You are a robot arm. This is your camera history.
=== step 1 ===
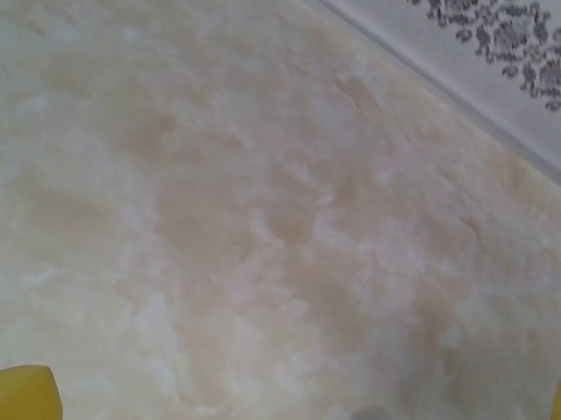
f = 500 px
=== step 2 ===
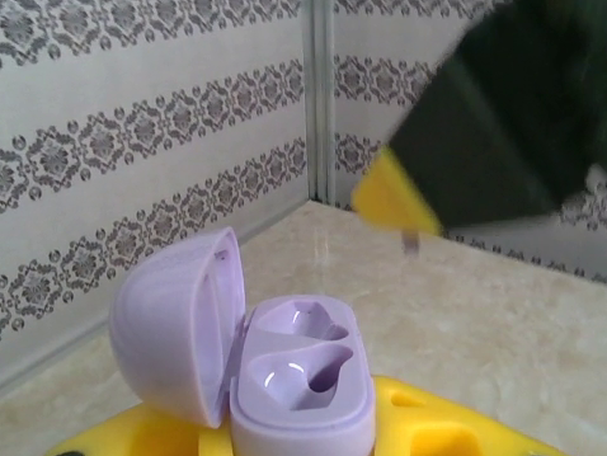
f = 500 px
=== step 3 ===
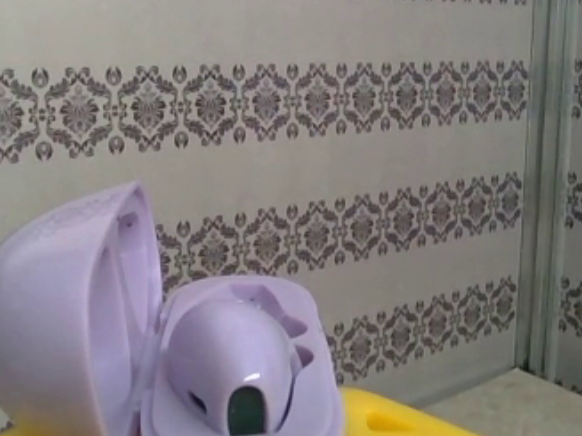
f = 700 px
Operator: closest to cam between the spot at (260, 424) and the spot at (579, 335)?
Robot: the spot at (260, 424)
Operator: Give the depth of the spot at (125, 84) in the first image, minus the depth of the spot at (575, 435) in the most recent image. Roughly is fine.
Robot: -40 cm
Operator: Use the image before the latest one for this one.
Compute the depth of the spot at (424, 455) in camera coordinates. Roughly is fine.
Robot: 7 cm
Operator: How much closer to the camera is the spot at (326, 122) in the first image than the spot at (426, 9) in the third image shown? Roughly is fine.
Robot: 34 cm
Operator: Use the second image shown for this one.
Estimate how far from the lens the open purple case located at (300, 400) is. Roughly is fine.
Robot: 7 cm
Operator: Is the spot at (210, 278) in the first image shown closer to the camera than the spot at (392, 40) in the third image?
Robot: yes
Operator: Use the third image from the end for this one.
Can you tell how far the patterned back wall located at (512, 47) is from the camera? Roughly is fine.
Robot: 44 cm
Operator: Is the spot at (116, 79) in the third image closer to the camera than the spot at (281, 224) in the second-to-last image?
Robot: yes
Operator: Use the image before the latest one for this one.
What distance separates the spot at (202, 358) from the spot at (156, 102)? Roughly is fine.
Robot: 60 cm
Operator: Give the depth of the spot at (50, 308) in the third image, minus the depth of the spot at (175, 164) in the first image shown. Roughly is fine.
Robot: -27 cm
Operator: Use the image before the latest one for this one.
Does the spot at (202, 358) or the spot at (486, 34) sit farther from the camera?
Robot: the spot at (486, 34)
